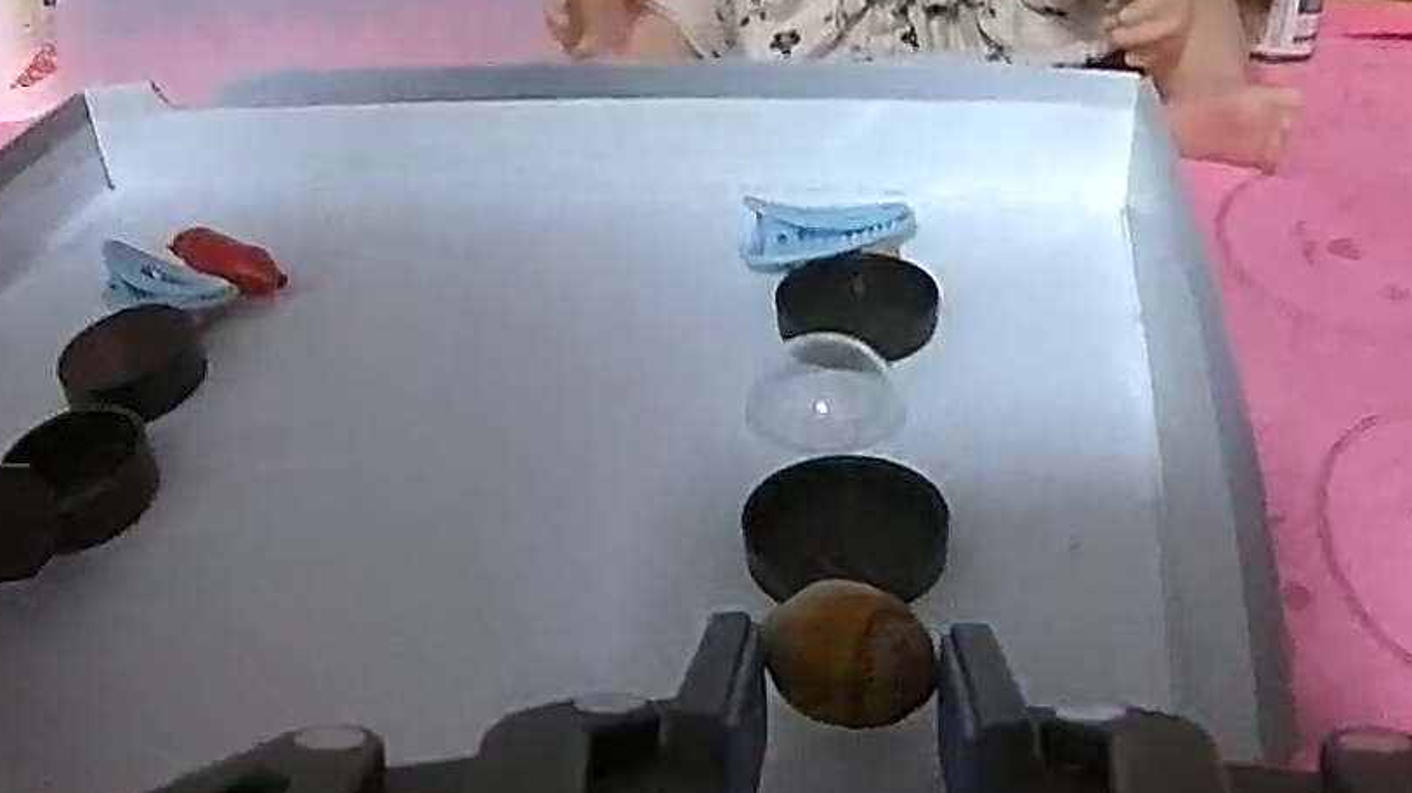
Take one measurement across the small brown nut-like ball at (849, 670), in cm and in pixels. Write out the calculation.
Physical span ≈ 1.7 cm
Opposite edges: (849, 582), (849, 727)
Apparent span = 727 − 582 = 145 px
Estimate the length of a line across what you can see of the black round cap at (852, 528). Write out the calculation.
Physical span ≈ 3.4 cm
Opposite edges: (743, 527), (947, 530)
Apparent span = √((947 − 743)² + (530 − 527)²) = 204 px
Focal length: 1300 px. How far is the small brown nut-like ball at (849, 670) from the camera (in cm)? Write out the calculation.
Distance = focal length × physical span ÷ apparent span = 1300 × 1.7 ÷ 145 = 15.2 cm
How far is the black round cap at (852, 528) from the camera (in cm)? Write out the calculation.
Distance = focal length × physical span ÷ apparent span = 1300 × 3.4 ÷ 204 = 21.7 cm
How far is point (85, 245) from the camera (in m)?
0.31
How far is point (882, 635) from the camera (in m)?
0.14
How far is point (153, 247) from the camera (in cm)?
30.4
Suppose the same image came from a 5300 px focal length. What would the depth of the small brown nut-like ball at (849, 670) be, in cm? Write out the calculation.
Distance = focal length × physical span ÷ apparent span = 5300 × 1.7 ÷ 145 = 62.1 cm
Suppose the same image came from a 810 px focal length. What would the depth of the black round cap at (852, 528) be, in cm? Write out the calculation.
Distance = focal length × physical span ÷ apparent span = 810 × 3.4 ÷ 204 = 13.5 cm
